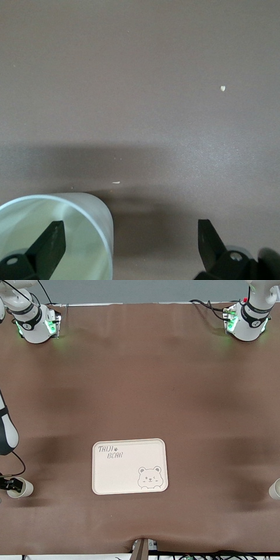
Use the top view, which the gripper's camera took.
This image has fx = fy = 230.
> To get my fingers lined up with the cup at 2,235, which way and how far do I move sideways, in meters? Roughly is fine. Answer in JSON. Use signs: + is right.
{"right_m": -0.08}
